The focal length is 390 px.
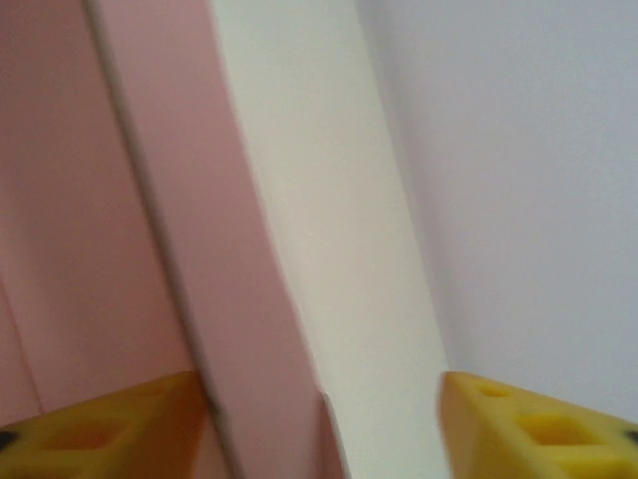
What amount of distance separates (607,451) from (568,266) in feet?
1.532

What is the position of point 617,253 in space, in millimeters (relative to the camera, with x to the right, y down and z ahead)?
(327, 16, 424)

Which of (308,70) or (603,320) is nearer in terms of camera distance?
(308,70)

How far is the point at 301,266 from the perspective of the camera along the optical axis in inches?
11.51

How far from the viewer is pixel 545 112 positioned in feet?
1.386

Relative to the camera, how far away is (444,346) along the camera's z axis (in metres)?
0.519

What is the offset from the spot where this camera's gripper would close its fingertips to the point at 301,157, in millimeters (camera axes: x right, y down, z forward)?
(-16, -102, 221)

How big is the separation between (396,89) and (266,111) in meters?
0.269

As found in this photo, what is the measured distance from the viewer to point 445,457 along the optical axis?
0.459m

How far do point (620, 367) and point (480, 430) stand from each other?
51.6cm

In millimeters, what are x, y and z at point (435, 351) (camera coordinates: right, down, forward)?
(143, 140, 484)

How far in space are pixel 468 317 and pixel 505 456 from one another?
1.693ft

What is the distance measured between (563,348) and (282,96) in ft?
1.489

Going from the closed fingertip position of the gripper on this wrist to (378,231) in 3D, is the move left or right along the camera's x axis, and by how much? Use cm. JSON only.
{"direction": "right", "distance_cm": 5.9}

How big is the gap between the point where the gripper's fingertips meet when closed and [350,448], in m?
0.251

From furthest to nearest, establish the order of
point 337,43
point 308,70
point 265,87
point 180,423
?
point 337,43
point 308,70
point 265,87
point 180,423

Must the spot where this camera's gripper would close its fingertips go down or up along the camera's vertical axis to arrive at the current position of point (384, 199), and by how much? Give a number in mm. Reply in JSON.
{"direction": "up", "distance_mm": 80}

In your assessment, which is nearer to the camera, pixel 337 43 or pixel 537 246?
pixel 337 43

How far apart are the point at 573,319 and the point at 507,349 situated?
9.3 cm

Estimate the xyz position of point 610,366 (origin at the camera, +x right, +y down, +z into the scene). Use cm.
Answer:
(34.7, 15.2, 46.1)

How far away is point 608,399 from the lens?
1.551ft

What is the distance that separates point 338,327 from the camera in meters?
0.320

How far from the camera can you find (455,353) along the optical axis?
55.8 centimetres

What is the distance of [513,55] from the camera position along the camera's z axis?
1.389 ft

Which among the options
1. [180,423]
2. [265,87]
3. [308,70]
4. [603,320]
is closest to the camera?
[180,423]

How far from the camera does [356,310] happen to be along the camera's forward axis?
1.136ft
